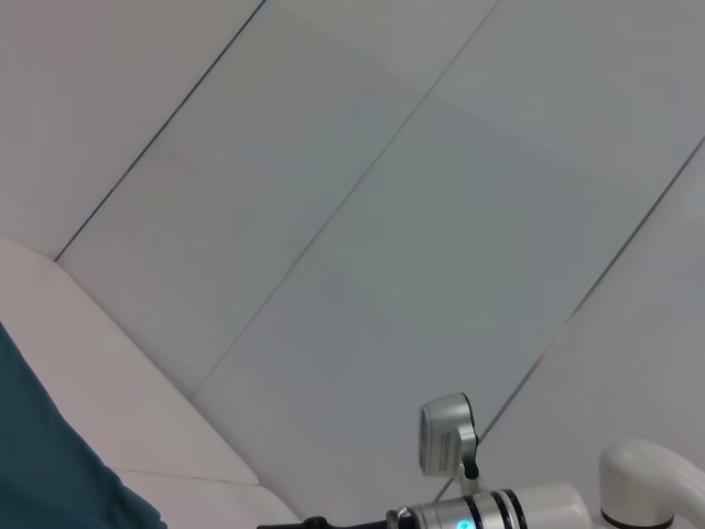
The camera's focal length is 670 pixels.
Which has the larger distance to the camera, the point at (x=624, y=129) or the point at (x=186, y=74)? the point at (x=186, y=74)
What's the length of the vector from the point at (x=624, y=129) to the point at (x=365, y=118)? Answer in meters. 0.377 meters
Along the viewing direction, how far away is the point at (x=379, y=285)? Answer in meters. 0.960 meters
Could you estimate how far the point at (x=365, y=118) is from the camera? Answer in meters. 1.058 meters
